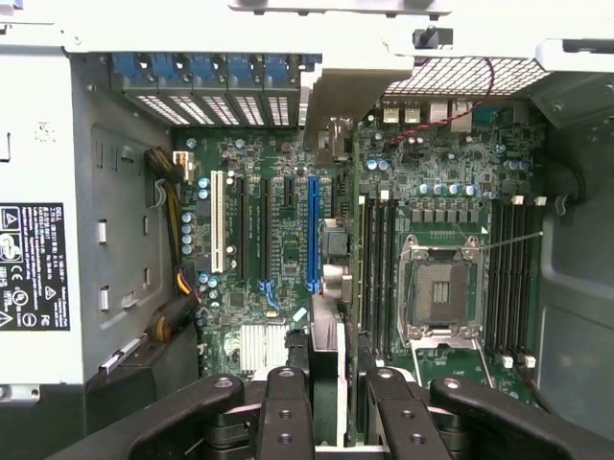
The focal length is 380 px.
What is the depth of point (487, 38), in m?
0.180
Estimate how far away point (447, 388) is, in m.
0.100
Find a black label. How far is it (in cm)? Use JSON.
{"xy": [33, 240], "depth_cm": 18.5}
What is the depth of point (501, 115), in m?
0.324
